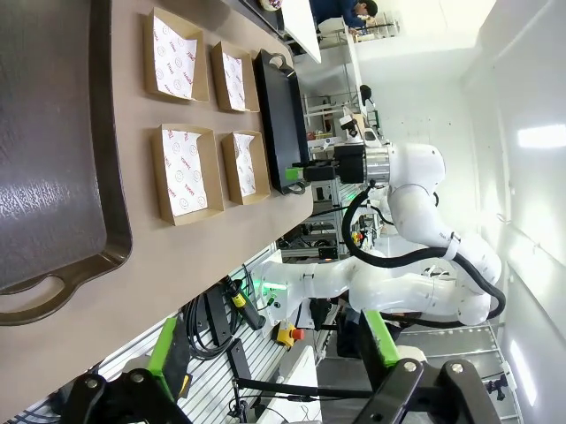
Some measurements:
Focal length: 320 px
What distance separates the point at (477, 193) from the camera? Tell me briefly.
The z-distance from the camera to the point at (477, 193) is 160 in.
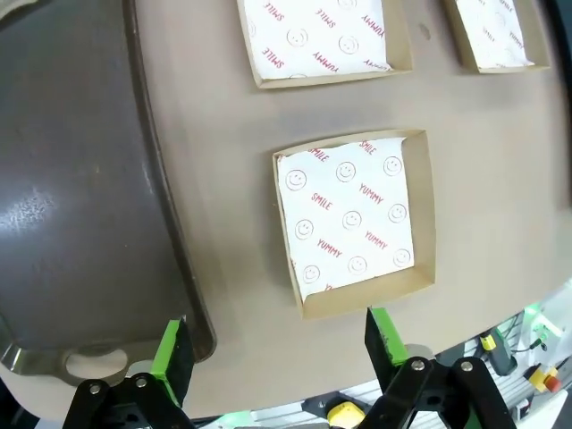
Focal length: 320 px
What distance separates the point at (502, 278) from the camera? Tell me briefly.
The z-distance from the camera to the point at (502, 278) is 13 in.
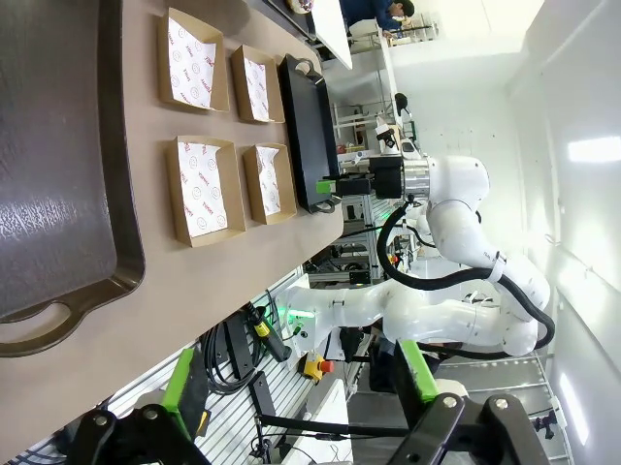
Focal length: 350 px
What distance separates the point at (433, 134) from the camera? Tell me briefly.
The z-distance from the camera to the point at (433, 134) is 173 in.
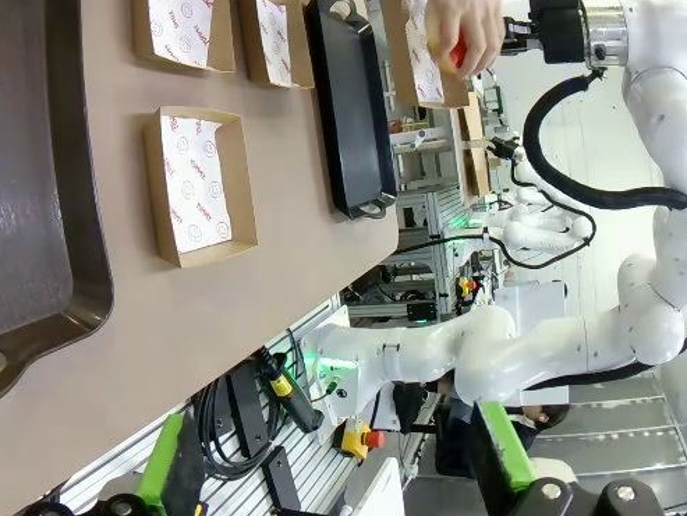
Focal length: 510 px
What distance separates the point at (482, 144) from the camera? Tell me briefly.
The z-distance from the camera to the point at (482, 144) is 94 in.
